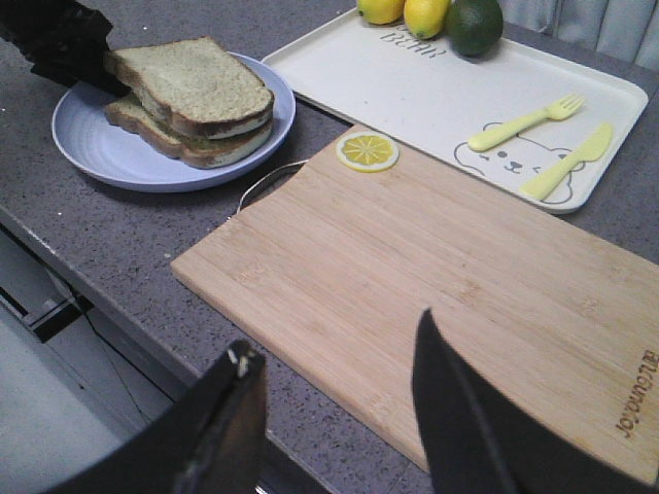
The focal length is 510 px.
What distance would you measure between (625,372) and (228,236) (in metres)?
0.291

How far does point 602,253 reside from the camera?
39.7cm

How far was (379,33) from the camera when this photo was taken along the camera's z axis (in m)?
0.665

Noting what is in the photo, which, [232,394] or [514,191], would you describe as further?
[514,191]

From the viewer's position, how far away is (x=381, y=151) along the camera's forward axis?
46.9cm

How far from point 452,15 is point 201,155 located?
1.176ft

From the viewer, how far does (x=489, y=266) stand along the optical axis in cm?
38.5

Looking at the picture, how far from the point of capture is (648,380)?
32.4cm

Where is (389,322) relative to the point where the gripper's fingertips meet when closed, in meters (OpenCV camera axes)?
(0.040, 0.028, 0.231)

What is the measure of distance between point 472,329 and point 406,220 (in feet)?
0.356

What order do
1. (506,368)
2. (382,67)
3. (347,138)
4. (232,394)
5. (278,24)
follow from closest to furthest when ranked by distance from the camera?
(232,394), (506,368), (347,138), (382,67), (278,24)

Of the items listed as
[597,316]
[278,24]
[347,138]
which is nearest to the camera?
[597,316]

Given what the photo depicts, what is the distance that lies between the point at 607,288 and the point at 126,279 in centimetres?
35.7

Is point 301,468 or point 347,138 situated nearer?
point 301,468

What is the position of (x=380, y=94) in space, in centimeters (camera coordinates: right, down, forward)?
(6.0, -15.8, 56.8)

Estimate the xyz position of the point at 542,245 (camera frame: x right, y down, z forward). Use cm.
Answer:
(17.0, 0.8, 40.1)

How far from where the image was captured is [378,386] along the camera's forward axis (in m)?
0.316

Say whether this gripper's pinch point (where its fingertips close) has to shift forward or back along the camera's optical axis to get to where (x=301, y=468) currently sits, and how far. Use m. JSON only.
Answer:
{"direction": "forward", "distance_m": 0.184}

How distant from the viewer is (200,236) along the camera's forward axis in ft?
1.376

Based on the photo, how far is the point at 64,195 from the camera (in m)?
0.447

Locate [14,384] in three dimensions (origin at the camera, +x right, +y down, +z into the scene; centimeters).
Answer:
(-73.5, 35.2, 120.7)

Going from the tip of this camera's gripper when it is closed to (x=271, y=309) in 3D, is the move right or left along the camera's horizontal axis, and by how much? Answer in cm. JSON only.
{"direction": "left", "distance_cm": 4.1}

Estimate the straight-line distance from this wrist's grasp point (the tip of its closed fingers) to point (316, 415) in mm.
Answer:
219

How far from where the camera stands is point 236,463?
0.292 ft

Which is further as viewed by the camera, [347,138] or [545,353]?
[347,138]

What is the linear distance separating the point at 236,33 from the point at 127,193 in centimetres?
31.4

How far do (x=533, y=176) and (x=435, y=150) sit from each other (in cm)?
9.5
